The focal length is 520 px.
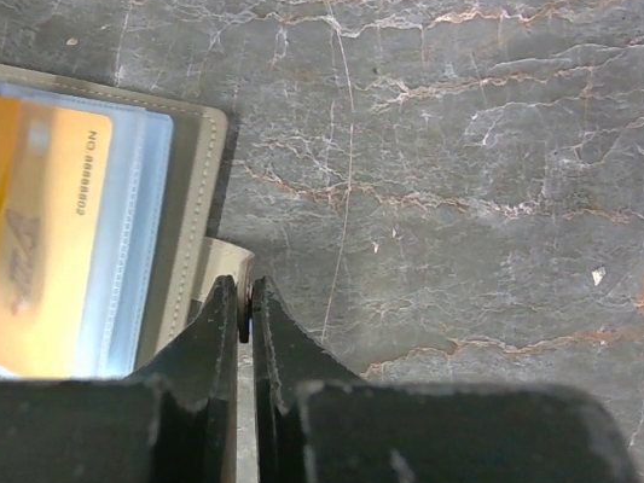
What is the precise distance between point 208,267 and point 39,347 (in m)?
0.059

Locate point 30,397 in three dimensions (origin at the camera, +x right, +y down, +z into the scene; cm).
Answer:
(-1.9, 1.0, 3.2)

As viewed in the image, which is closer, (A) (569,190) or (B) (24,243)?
(B) (24,243)

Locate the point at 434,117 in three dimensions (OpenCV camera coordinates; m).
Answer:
(0.035, -0.040, 0.173)

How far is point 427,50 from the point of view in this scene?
0.170 metres

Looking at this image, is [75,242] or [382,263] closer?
[75,242]

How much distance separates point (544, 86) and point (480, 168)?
0.032 m

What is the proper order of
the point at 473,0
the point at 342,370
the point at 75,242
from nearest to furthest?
the point at 342,370 → the point at 75,242 → the point at 473,0

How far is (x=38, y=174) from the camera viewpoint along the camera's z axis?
0.149 m

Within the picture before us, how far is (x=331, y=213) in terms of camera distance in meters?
0.175

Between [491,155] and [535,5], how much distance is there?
4.8cm

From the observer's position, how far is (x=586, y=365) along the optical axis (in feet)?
0.613

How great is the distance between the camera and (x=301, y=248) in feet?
0.575

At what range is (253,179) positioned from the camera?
0.562 ft

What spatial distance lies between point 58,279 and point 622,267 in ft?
0.592

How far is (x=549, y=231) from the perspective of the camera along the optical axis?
180 millimetres

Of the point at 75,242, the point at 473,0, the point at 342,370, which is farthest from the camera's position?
the point at 473,0

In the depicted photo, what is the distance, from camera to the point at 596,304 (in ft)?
0.606

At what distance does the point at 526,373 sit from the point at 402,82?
4.14 inches

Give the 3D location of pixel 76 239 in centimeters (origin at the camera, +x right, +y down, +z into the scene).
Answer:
(-7.4, 0.0, 14.9)

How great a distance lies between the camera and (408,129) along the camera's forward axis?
173 mm

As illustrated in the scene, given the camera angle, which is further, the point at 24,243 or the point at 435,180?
the point at 435,180

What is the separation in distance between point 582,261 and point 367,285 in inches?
2.75
